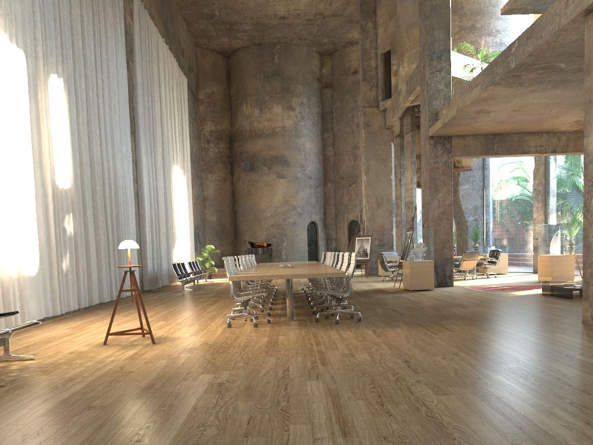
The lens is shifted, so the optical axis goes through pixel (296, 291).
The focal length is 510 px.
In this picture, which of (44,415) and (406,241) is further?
(406,241)

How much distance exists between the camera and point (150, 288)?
1526cm

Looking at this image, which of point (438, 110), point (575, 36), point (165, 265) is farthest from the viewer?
point (165, 265)

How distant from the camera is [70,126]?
388 inches

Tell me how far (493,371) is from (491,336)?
1.70 m

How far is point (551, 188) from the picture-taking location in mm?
28715

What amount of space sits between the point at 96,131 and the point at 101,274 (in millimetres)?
3190

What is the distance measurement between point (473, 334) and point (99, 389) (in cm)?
424

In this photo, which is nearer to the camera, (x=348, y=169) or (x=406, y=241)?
(x=348, y=169)

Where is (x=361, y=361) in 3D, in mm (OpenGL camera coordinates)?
(621, -672, -4852)

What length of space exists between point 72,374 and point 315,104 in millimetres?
24769

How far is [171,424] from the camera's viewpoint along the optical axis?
3250 mm

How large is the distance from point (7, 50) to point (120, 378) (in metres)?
6.04

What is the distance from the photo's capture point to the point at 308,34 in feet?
81.4

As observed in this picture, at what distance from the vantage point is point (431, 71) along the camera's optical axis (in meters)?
12.8

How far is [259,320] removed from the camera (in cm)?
802

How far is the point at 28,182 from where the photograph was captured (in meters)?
8.24

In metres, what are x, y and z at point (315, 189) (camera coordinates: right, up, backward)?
(1.00, 5.40, -27.09)

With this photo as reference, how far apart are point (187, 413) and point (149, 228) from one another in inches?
497

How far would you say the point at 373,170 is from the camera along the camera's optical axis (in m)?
19.8

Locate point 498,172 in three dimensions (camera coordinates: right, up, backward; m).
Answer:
(14.23, 8.32, -35.79)

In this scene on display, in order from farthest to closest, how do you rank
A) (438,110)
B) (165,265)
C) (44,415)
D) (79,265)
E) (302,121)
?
(302,121) > (165,265) > (438,110) > (79,265) > (44,415)

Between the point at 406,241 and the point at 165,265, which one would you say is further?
the point at 406,241
